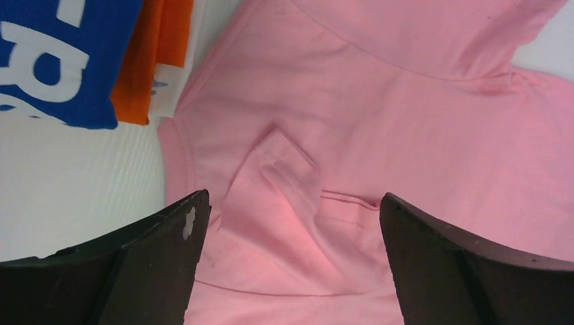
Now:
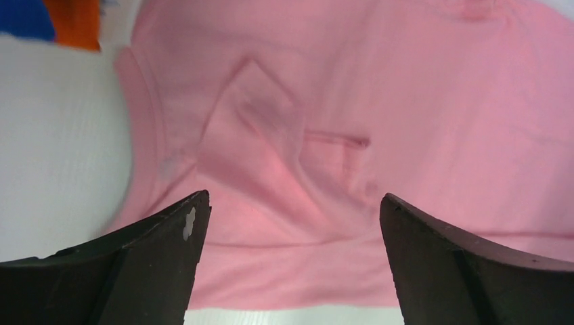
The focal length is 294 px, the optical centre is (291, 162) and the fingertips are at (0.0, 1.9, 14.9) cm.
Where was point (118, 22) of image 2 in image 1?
[166, 99]
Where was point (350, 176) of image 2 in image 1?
[363, 234]
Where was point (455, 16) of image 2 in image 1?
[473, 90]
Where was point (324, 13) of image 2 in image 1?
[346, 87]
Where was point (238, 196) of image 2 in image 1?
[255, 247]
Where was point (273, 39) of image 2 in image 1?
[298, 109]
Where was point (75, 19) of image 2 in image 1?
[132, 99]
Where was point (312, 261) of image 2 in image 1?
[322, 312]
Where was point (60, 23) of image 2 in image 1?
[119, 102]
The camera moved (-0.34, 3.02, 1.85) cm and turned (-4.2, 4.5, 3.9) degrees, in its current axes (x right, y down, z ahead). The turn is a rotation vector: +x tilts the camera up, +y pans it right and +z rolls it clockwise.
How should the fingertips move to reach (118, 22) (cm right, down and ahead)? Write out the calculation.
Same point in image 1: (166, 99)
Lens distortion: small
With the camera's turn undone = (166, 99) rotated by (4.2, -4.5, -3.9) degrees = (130, 83)
Shift in y = 83 − 22 = 61 px
Pixels from centre = 83 − 162 = -79 px
Depth = (focal length × move down − pixels from centre × move ahead) / shift = (294 × 3.02 − (-79) × 1.85) / 61 = (887.88 − (-146.15)) / 61 = 1034.03 / 61 = 17.0 cm
Right of the camera ≈ -10.2 cm
Down from the camera ≈ -8.2 cm
Offset = (right, down, depth) − fingertips = (-10.2, -8.2, 17.0) − (0.0, 1.9, 14.9) = (-10.2, -10.1, 2.1) cm
Between the fingers? no
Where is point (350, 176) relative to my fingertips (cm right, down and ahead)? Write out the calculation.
Same point in image 1: (363, 234)
Lens distortion: small
With the camera's turn undone = (363, 234) rotated by (4.2, -4.5, -3.9) degrees = (342, 206)
Shift in y = 206 − 176 = 30 px
Pixels from centre = 206 − 162 = 44 px
Depth = (focal length × move down − pixels from centre × move ahead) / shift = (294 × 3.02 − 44 × 1.85) / 30 = (887.88 − 81.4) / 30 = 806.48 / 30 = 26.9 cm
Right of the camera = (x − centre x) × depth / focal length = (350 − 291) × 26.9 / 294 = 5.4 cm
Down from the camera = (y − centre y) × depth / focal length = (176 − 162) × 26.9 / 294 = 1.3 cm
Offset = (right, down, depth) − fingertips = (5.4, 1.3, 26.9) − (0.0, 1.9, 14.9) = (5.4, -0.6, 12.0) cm
Between the fingers? no
